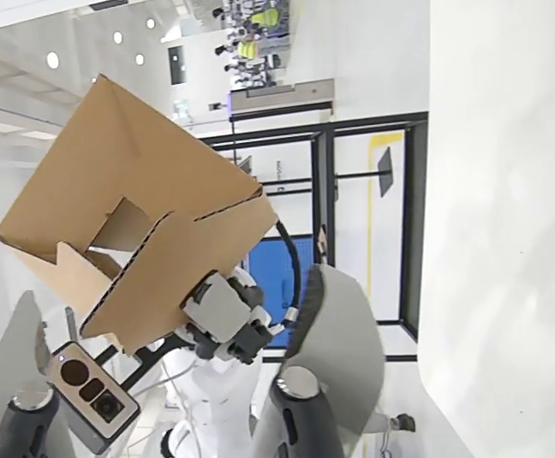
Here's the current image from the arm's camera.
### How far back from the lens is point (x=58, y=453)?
Looks like 7.6 centimeters.

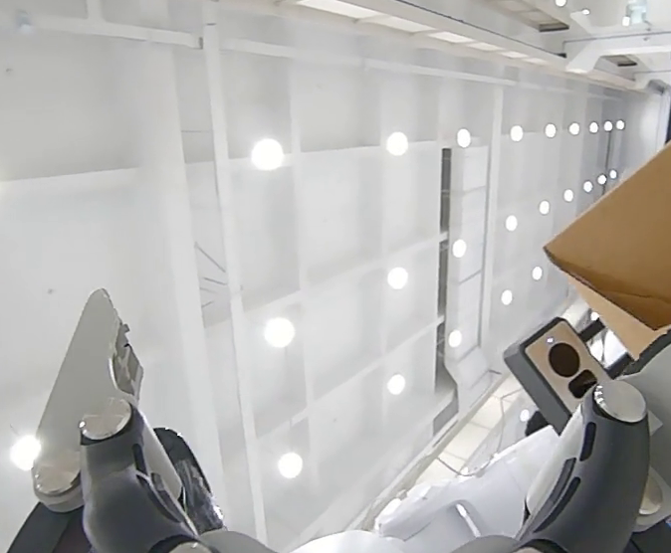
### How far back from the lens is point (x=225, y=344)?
Looks like 389.5 centimeters.

